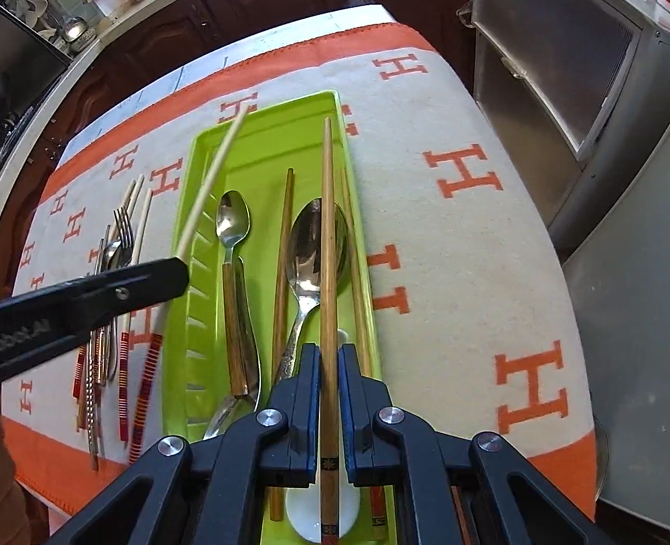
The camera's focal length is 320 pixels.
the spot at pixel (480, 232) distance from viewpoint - 18.8 centimetres
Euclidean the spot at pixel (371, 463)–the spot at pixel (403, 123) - 24.4 centimetres
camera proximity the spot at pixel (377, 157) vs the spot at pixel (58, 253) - the spot at pixel (377, 157)
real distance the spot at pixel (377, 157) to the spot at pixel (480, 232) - 9.5 centimetres
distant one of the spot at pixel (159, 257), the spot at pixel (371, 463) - the spot at pixel (159, 257)
